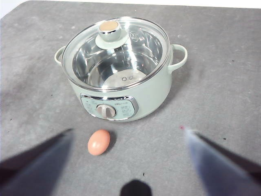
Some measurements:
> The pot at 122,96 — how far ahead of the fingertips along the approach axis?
About 20.7 cm.
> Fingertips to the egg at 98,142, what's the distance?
About 27.2 cm.
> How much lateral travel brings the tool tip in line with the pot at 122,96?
Left: 2.0 cm.
